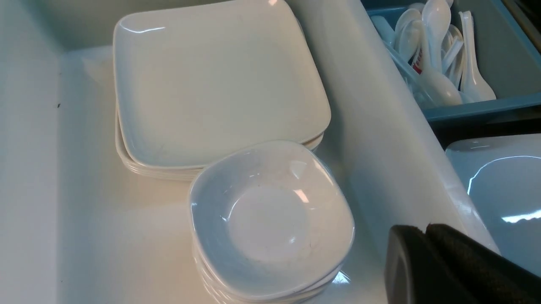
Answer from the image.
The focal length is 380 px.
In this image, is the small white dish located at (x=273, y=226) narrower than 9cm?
No.
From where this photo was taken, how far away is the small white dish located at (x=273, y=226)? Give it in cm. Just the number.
33.0
